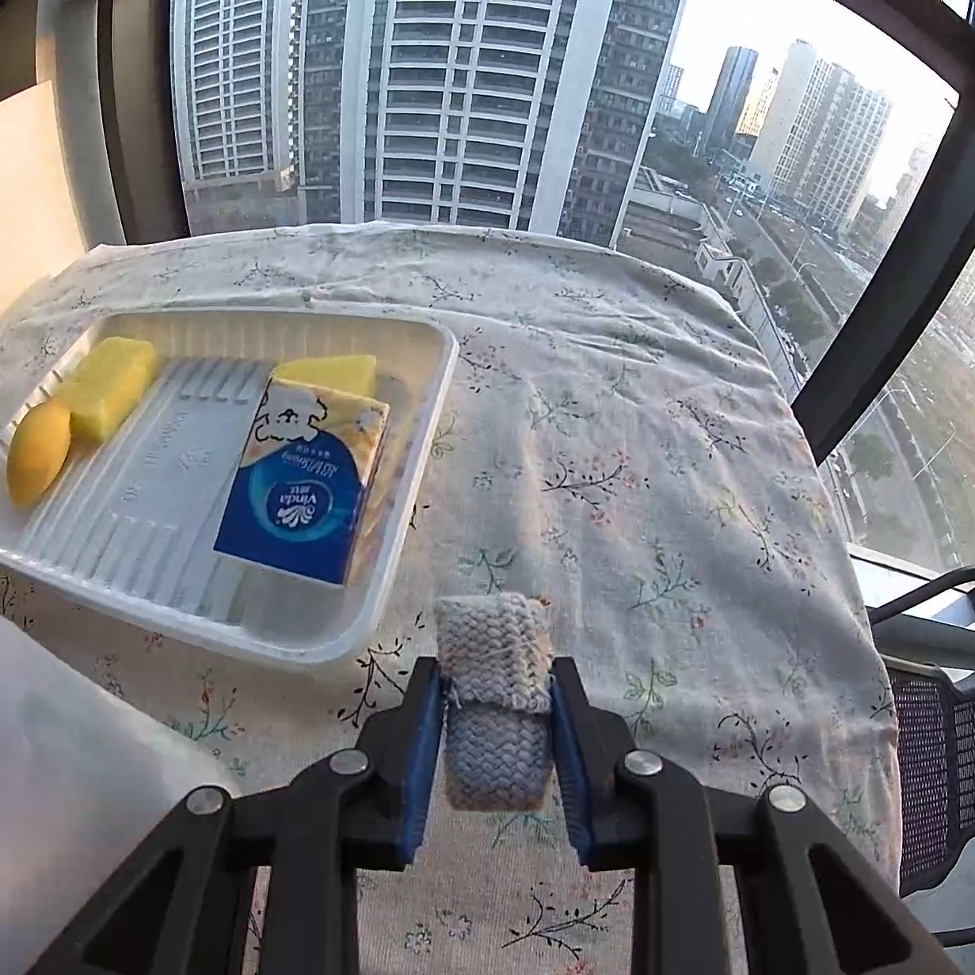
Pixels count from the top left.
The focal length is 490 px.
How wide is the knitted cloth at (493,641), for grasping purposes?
2.3 cm
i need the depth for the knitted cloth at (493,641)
11.1 cm
